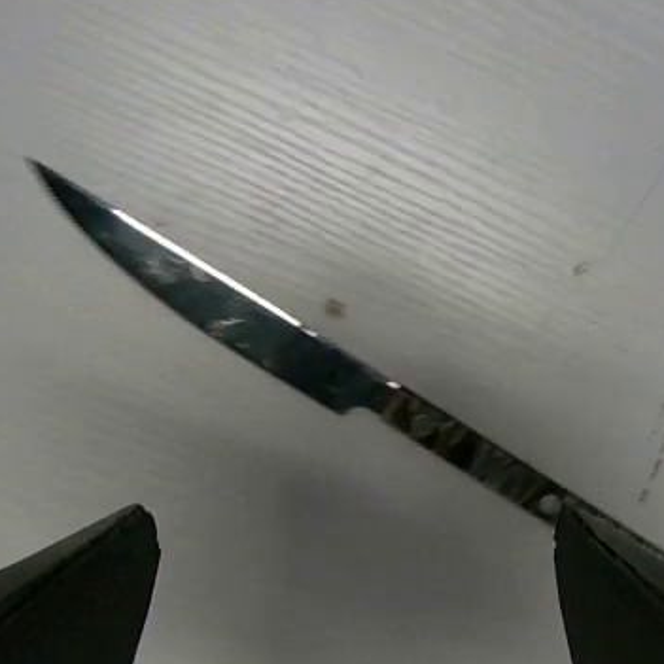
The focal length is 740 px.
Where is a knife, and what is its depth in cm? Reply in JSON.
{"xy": [220, 305], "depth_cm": 22.7}
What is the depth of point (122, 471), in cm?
23.8
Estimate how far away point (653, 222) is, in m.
0.224
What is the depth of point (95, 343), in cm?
22.9
